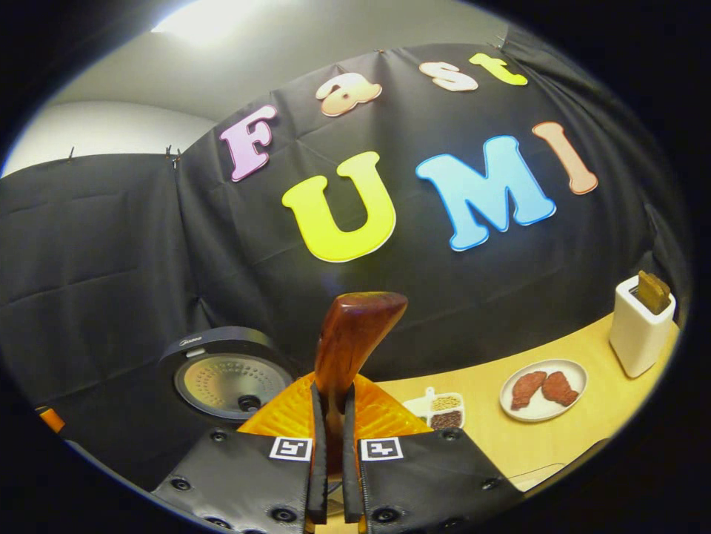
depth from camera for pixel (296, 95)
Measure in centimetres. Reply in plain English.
Depth: 72.9 cm.
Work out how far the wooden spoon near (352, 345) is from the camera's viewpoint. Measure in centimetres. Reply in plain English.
Depth: 9.2 cm.
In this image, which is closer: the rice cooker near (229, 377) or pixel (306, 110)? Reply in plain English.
It looks like the rice cooker near (229, 377) is nearer.
